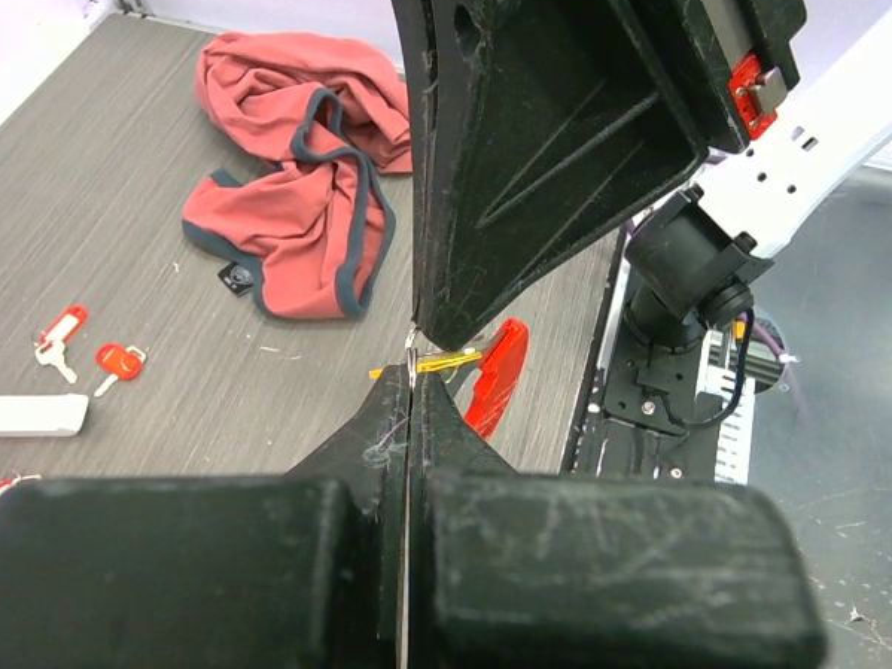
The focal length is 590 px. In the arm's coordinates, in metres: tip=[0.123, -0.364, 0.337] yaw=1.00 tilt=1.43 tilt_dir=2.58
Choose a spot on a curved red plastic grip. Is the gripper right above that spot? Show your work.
Curved red plastic grip: pixel (502, 359)
Going straight down, the gripper lands at: (432, 568)
Gap right in the image ≈ 0.030 m
Gap up in the image ≈ 0.029 m
Image right, in the arm's axes = (cos(yaw), sin(yaw)) = (cos(1.00), sin(1.00)) = (0.540, 0.841)
Image up, in the arm's axes = (-sin(yaw), cos(yaw)) = (-0.841, 0.540)
Move = gap right × image right + gap up × image up = 0.030 × (0.540, 0.841) + 0.029 × (-0.841, 0.540) = (-0.008, 0.041) m
Target = tip + move = (0.123, -0.364) + (-0.008, 0.041) = (0.115, -0.323) m
Length of the move = √((-0.008)² + 0.041²) = 0.042 m
Lined up (within 0.02 m)? 0.042 ≥ 0.02, so no
